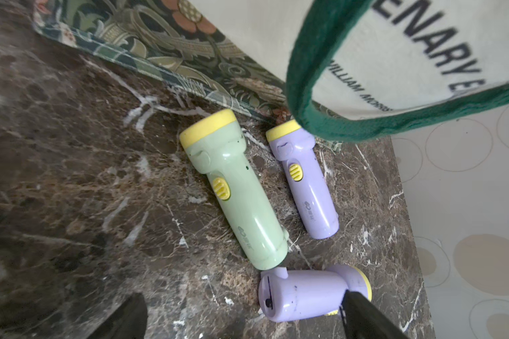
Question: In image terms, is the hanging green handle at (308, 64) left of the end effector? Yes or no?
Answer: no

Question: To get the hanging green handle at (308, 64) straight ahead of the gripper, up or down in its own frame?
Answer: up

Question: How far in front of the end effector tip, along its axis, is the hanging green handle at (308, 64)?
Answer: 1.1 in

